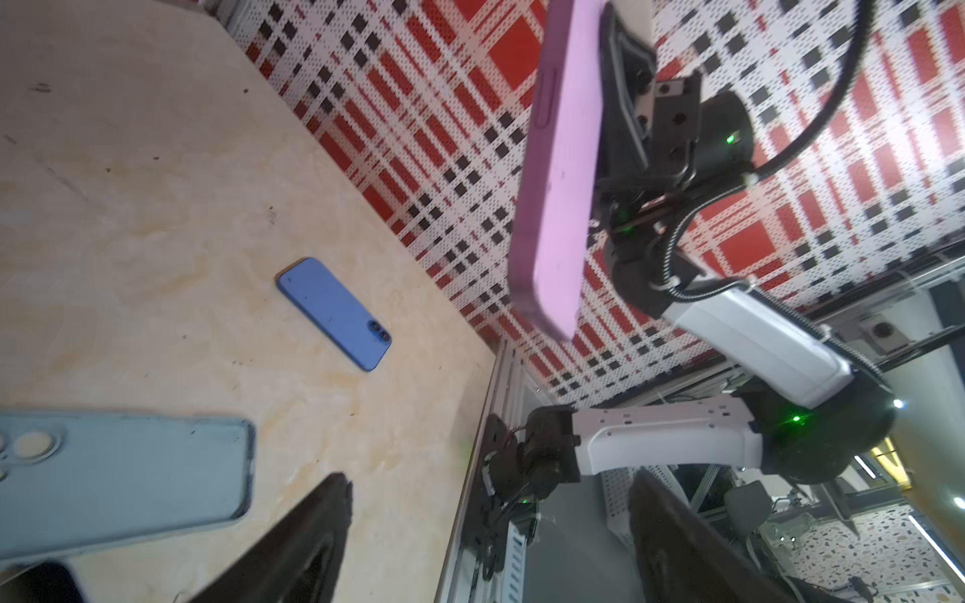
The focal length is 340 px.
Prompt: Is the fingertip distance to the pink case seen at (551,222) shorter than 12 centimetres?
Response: Yes

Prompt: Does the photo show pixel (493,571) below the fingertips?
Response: Yes

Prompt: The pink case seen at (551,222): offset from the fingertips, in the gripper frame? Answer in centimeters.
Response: Right by 2 centimetres, up by 6 centimetres, forward by 2 centimetres

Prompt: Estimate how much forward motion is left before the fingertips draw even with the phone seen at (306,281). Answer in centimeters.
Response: Approximately 31 centimetres

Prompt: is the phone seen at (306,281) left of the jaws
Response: Yes

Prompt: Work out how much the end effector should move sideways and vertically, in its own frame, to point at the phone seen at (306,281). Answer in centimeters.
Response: Left by 21 centimetres, down by 8 centimetres

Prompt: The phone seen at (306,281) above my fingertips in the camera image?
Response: Yes

